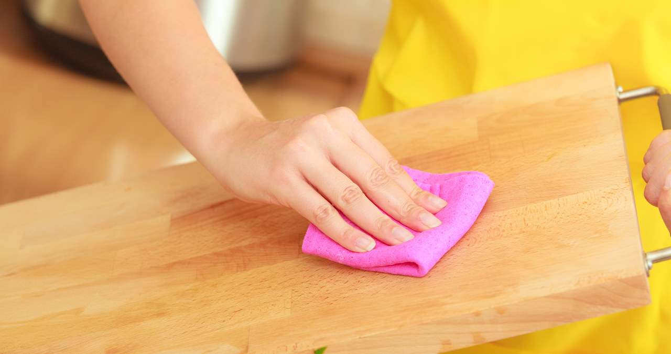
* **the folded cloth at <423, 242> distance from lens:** 63.3 centimetres.
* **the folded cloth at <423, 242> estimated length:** 14.5 centimetres.
